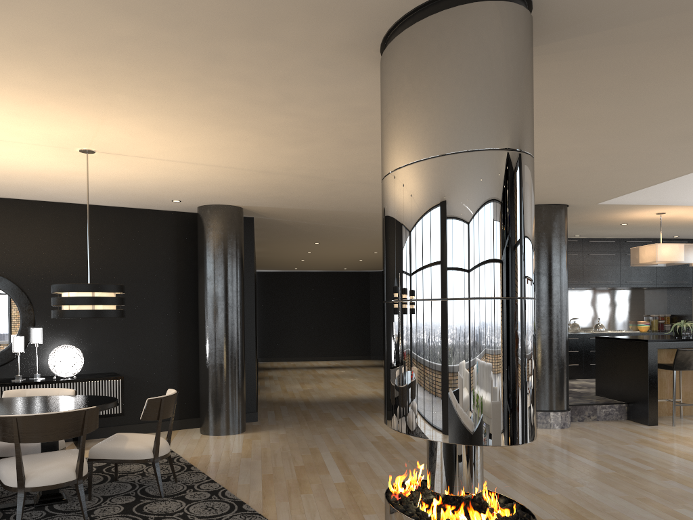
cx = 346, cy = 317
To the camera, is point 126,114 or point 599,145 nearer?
point 126,114

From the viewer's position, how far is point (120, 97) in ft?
11.7

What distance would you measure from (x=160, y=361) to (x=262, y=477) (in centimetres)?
275

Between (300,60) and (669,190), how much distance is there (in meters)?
6.10

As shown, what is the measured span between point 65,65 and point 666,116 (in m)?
3.73

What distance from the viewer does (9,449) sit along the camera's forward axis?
184 inches

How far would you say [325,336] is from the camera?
18213 mm

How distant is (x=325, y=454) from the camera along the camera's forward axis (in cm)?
608

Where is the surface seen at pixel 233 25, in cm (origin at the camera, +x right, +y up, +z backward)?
(-51, 132, -270)

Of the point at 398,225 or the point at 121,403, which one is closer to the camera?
the point at 398,225

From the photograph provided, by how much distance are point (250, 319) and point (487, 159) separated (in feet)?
19.4

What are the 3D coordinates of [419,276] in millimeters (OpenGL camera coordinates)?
(311, 174, -2553)

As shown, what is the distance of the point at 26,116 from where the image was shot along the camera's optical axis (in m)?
3.88

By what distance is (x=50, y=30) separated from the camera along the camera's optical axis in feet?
8.95

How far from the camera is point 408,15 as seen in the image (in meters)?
2.61

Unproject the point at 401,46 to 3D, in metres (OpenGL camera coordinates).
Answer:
(0.24, 1.20, -2.64)

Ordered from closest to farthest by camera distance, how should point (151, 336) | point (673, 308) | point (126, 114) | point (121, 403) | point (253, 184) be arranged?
point (126, 114), point (253, 184), point (121, 403), point (151, 336), point (673, 308)

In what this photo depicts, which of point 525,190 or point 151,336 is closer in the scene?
point 525,190

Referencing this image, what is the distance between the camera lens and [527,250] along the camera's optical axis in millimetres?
2438

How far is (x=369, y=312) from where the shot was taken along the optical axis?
18.4m

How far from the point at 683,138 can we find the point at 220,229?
15.7 feet

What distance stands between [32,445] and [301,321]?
13.5 meters

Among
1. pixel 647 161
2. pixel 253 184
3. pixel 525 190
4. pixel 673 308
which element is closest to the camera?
pixel 525 190
